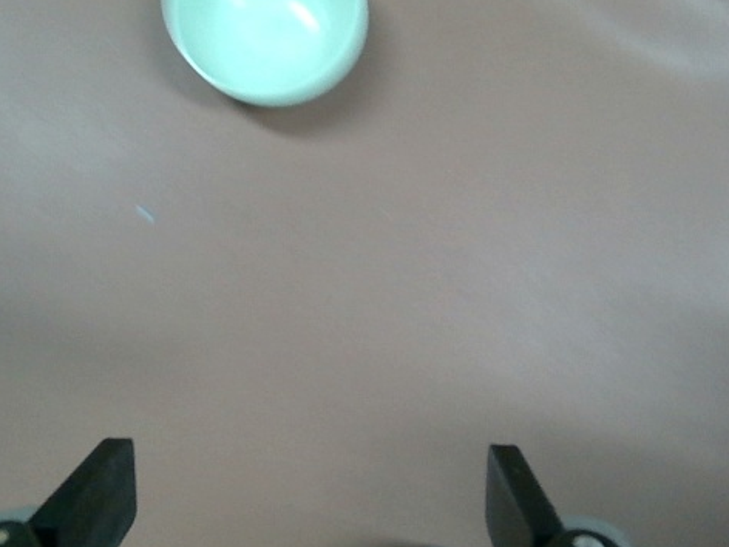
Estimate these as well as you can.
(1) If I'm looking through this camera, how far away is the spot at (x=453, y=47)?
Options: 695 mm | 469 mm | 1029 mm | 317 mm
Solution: 469 mm
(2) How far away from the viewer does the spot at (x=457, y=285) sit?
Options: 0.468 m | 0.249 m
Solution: 0.468 m
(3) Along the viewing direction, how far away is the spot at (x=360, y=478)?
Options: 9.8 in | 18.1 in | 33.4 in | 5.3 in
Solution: 18.1 in
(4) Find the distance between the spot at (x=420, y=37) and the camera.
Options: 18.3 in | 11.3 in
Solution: 18.3 in
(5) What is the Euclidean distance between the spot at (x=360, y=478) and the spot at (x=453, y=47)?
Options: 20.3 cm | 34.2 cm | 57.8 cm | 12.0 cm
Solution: 34.2 cm
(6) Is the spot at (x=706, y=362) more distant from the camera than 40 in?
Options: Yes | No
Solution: No
